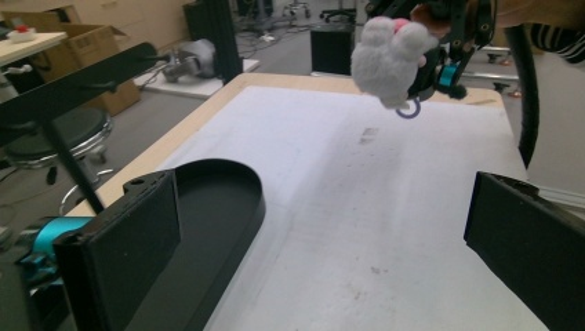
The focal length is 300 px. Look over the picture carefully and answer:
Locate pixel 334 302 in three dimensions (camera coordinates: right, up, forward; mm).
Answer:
(38, -126, 275)

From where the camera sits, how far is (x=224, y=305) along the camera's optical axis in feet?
0.923

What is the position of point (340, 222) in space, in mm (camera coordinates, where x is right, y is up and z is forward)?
(55, -66, 348)

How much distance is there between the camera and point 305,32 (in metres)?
3.331

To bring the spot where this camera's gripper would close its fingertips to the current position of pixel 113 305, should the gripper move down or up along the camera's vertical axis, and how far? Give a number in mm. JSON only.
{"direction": "down", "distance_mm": 20}

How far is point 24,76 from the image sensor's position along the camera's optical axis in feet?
6.452

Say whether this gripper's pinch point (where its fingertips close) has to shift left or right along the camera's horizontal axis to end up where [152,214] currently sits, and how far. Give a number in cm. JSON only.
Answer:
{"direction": "left", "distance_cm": 4.5}

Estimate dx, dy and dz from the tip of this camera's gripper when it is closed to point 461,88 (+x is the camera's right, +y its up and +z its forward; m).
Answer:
(0.131, 0.071, 0.134)

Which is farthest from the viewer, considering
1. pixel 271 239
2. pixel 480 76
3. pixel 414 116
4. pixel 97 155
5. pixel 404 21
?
pixel 480 76

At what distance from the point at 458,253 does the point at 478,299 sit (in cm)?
5.0

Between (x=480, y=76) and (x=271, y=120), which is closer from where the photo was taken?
(x=271, y=120)

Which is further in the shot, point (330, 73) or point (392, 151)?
point (330, 73)

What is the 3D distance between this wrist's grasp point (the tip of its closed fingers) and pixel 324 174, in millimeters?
305

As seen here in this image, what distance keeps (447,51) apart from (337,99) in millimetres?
337

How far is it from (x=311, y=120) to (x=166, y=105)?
189.9 centimetres

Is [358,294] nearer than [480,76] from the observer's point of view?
Yes

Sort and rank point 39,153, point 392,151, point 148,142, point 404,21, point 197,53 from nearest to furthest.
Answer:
1. point 404,21
2. point 392,151
3. point 39,153
4. point 148,142
5. point 197,53

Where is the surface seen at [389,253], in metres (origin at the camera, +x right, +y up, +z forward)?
(0.101, -0.091, 0.311)

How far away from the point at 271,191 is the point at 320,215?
78 millimetres

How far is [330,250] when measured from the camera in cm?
32.0

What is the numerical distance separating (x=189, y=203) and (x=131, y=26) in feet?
8.866

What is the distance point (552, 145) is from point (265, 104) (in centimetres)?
153.2

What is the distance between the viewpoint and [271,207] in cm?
37.6

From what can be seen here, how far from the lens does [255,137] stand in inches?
19.85

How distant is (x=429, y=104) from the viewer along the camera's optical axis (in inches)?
21.49

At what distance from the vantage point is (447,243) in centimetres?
31.5

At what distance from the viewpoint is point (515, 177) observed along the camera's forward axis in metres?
0.383
